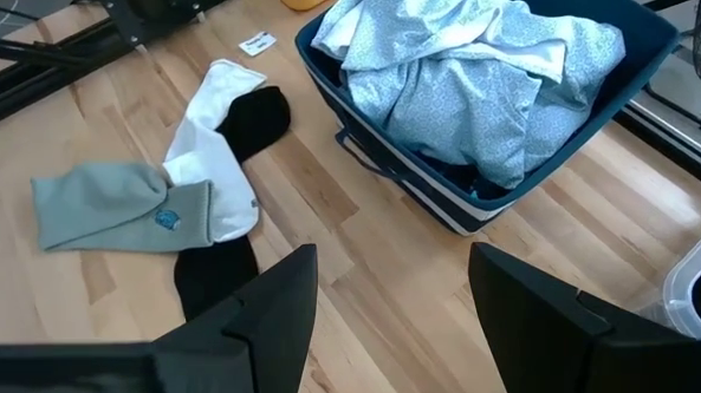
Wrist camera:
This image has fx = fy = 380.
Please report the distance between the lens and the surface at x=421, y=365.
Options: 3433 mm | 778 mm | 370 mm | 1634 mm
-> 370 mm
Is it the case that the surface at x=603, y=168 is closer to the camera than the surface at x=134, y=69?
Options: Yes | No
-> Yes
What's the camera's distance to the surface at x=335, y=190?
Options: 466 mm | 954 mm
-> 466 mm
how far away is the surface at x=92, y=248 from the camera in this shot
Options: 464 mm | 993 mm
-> 464 mm
